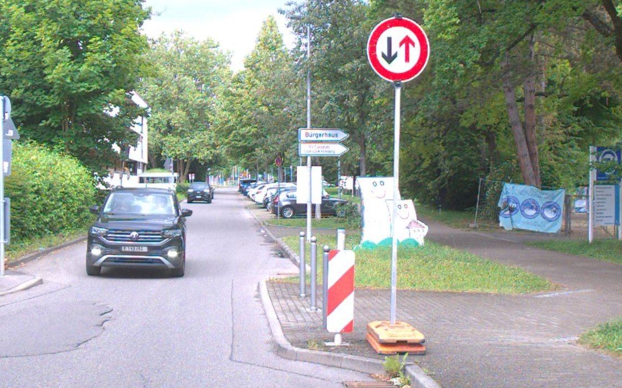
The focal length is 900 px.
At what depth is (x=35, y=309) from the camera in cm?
1162

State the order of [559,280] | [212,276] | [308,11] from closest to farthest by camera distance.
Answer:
[212,276]
[559,280]
[308,11]

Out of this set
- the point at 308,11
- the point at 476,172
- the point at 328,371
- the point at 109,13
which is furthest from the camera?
the point at 476,172

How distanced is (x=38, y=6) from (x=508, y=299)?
2094 centimetres

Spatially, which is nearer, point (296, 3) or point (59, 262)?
point (59, 262)

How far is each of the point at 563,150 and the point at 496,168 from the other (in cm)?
1254

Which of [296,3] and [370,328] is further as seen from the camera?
[296,3]

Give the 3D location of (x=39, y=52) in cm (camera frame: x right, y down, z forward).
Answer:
(-909, -454, 2952)

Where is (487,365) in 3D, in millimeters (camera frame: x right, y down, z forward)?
(1460, 1359, 7553)

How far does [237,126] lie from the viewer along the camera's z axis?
64106 millimetres

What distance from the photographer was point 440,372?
23.4 ft

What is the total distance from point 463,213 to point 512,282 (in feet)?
98.4

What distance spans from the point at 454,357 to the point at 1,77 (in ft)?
82.9

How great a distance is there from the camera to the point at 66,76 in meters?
29.2

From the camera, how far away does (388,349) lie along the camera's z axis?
8098 millimetres

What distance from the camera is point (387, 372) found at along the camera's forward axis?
25.1 ft

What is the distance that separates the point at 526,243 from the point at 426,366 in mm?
22329

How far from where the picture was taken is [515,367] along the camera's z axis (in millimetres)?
7327

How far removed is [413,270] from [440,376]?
32.8 ft

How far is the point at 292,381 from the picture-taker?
7.41 metres

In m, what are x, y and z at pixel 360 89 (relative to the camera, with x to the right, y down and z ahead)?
(1.43, -2.87, 25.88)

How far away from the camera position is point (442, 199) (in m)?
55.3

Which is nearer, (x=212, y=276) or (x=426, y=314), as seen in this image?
(x=426, y=314)
